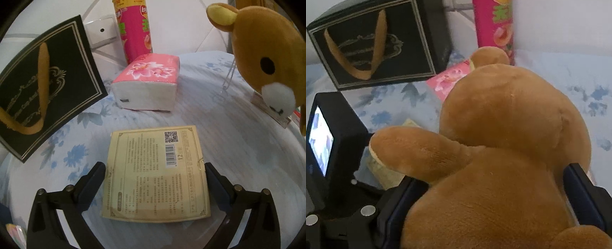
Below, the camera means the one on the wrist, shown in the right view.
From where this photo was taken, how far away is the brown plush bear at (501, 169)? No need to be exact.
About 92mm.
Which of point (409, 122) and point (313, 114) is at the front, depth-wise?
Point (313, 114).
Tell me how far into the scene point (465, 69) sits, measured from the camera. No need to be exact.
About 319mm.
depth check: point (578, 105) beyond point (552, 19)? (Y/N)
N.
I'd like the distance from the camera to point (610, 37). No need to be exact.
About 362mm.
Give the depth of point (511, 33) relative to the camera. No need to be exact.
About 336mm.
